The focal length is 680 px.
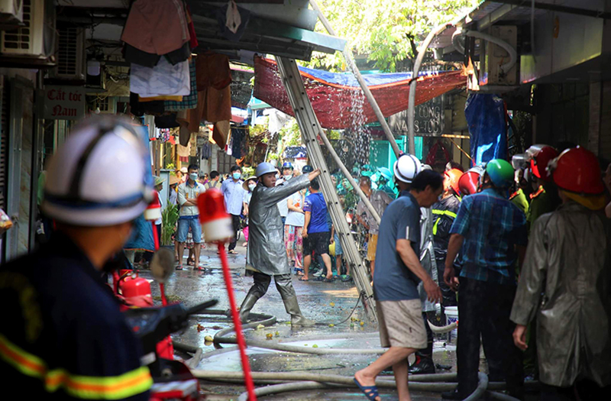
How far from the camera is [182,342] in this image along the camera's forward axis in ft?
27.7

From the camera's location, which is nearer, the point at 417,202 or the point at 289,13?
the point at 417,202

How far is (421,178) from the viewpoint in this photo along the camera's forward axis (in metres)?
6.05

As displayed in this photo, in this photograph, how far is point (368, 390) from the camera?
5672 mm

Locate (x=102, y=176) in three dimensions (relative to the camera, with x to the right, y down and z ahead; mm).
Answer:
(-504, -61, 1682)

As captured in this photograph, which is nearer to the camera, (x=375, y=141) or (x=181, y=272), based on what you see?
(x=181, y=272)

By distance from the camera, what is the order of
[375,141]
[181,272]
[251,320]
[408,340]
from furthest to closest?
[375,141]
[181,272]
[251,320]
[408,340]

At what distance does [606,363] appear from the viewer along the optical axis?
5039 millimetres

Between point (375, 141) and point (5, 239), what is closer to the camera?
point (5, 239)

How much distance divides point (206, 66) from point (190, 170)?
23.8 feet

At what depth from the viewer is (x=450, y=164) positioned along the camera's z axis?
13117mm

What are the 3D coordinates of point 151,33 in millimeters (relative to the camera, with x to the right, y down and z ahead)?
(-1654, -1789, 7270)

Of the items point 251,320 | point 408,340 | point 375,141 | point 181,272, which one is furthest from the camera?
point 375,141

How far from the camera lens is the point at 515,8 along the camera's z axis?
772cm

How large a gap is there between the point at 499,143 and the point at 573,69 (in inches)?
90.1

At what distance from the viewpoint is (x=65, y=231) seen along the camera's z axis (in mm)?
1744

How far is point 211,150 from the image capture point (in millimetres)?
38688

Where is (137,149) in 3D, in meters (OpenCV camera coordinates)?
(-0.45, -0.14, 1.79)

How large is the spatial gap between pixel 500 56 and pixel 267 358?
4965 mm

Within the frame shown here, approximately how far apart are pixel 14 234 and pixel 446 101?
12.3 metres

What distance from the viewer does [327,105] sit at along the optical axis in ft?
45.3

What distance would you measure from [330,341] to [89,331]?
738 centimetres

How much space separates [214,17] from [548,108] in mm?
5010
